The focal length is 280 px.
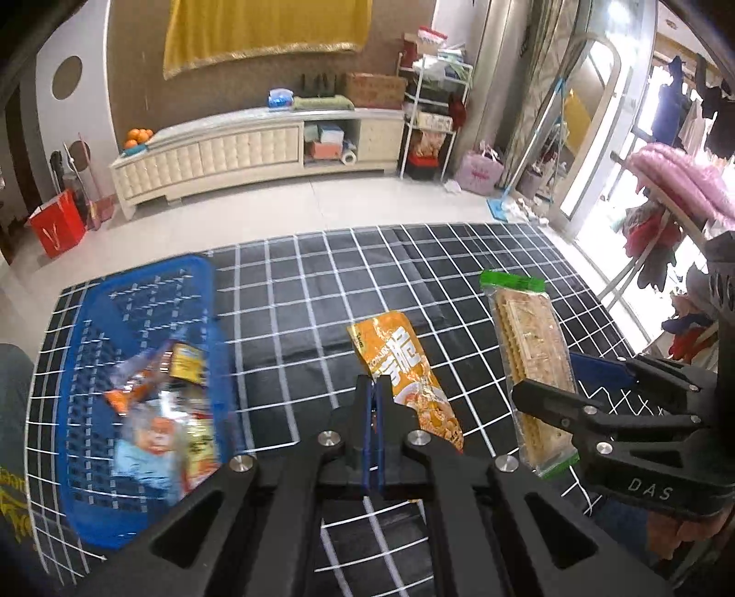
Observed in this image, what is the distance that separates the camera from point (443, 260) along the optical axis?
473mm

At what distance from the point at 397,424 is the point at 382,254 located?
39.5cm

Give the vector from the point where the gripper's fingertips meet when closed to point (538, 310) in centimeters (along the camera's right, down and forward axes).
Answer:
(10.1, -3.4, 2.0)

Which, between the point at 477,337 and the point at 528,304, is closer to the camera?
the point at 528,304

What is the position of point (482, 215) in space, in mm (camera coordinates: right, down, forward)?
(639, -536, 1482)

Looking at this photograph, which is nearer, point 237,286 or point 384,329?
point 384,329

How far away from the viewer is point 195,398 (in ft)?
0.759

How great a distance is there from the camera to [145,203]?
4.089ft

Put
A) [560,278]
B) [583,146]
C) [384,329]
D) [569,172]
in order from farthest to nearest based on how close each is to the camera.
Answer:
[569,172] → [583,146] → [560,278] → [384,329]

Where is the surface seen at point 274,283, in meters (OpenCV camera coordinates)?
(-0.142, -0.037, 0.394)

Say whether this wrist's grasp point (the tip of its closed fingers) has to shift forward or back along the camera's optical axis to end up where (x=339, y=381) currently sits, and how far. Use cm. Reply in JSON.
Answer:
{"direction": "forward", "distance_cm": 18.2}

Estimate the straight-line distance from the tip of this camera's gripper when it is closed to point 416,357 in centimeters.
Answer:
2.9

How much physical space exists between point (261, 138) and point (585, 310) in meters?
1.530

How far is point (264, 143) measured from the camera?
4.004 feet

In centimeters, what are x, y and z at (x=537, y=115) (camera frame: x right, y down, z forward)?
(109.4, -127.4, 129.3)

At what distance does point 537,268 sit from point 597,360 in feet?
1.435

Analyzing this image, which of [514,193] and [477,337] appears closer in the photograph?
[477,337]

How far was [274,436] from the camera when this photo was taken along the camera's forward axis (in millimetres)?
261

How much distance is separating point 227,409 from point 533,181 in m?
2.339

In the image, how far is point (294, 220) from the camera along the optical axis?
1.229 meters

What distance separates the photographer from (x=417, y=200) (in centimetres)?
147.2

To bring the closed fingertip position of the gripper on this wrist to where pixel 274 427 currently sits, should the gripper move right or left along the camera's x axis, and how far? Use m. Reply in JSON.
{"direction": "left", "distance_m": 0.103}

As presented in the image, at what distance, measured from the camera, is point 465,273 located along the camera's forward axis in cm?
45.9

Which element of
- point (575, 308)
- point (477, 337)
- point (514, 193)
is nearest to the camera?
point (477, 337)

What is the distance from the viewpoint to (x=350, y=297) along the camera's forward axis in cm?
39.5

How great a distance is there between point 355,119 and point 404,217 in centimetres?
65.2

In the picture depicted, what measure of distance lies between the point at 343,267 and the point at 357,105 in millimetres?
1361
